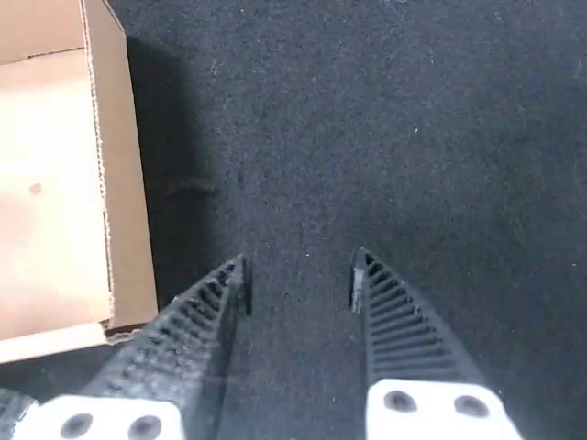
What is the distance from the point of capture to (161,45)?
20.8cm

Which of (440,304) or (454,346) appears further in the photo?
(440,304)

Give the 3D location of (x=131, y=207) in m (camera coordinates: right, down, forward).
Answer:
(-0.065, -0.003, 0.174)

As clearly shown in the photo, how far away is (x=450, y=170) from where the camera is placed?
188mm

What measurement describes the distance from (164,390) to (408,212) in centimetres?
13.4

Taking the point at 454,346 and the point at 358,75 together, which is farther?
the point at 358,75

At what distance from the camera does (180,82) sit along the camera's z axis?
203 millimetres

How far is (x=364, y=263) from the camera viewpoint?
4.90 inches

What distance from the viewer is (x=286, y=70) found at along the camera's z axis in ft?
0.659

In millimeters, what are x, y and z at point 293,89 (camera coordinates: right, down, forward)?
(3, -60, 199)

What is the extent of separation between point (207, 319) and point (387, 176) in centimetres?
11.6

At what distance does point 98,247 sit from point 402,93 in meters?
0.156

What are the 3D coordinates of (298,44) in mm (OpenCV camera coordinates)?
(5, -83, 203)

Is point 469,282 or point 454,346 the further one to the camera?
point 469,282

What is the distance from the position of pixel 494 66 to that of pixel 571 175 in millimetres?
60

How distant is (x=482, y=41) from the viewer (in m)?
0.197

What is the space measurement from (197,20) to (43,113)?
0.088 metres

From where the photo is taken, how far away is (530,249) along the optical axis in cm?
18.1

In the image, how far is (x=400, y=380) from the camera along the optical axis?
3.20 inches

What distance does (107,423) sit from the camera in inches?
2.89

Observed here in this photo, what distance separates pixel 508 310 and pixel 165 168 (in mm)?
164
